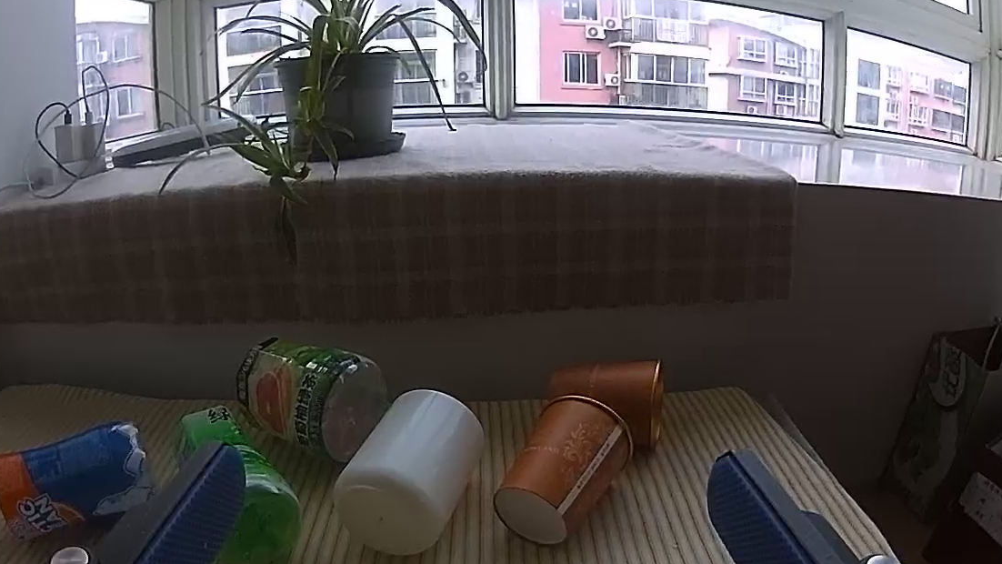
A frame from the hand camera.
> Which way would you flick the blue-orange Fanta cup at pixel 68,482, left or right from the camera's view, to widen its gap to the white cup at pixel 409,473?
Left.
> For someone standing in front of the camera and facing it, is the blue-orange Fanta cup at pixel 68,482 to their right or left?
Right.
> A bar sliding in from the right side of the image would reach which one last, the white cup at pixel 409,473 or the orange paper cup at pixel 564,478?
The white cup.
